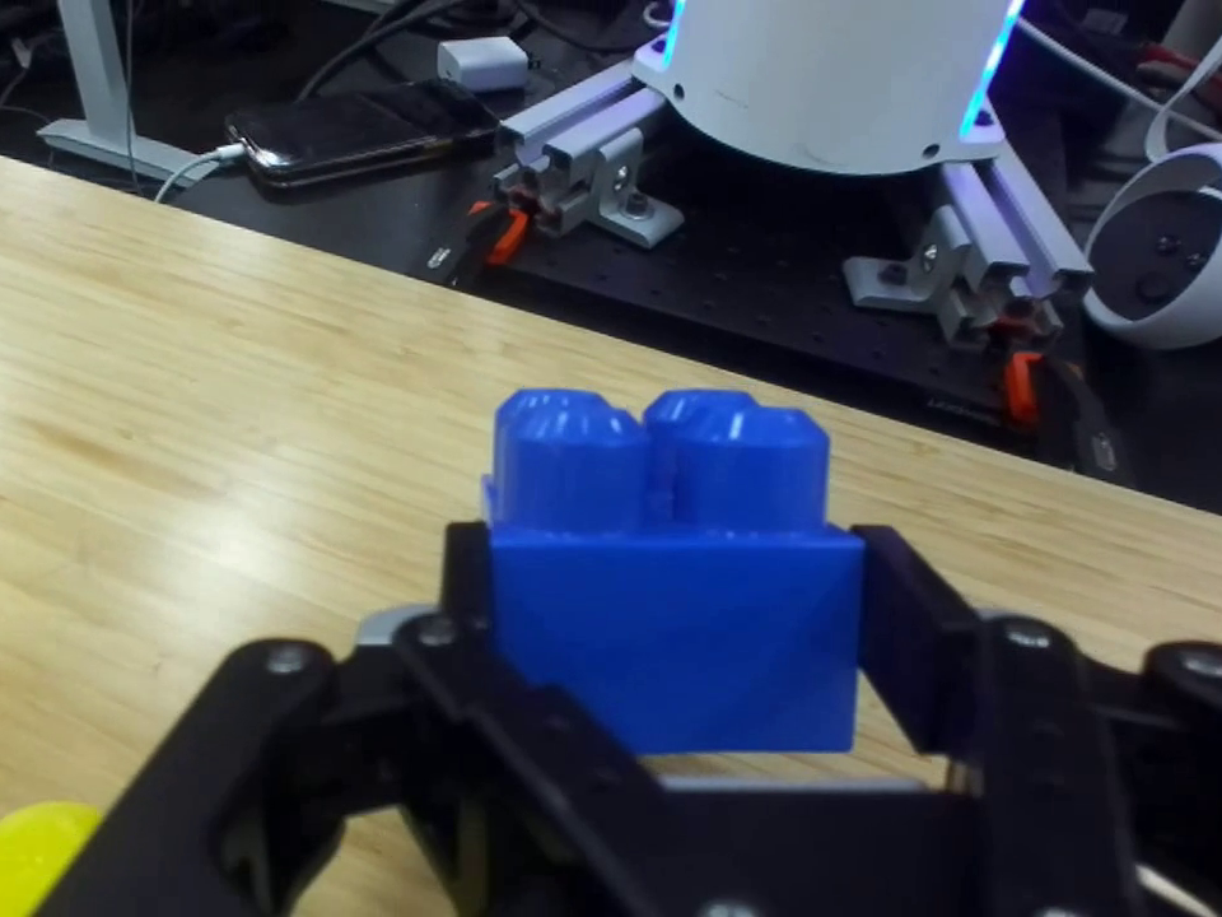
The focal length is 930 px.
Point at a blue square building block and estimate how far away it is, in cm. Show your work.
Pixel: (677, 638)
Opposite edges: (493, 572), (861, 572)
Size in the image = 861 - 493 = 368 px
Physical size ≈ 6.0 cm
Distance = focal length · physical size / size in the image = 930 · 6.0 / 368 = 15.2 cm
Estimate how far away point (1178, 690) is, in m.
0.112
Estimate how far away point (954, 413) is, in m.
0.403
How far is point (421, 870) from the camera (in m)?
0.194
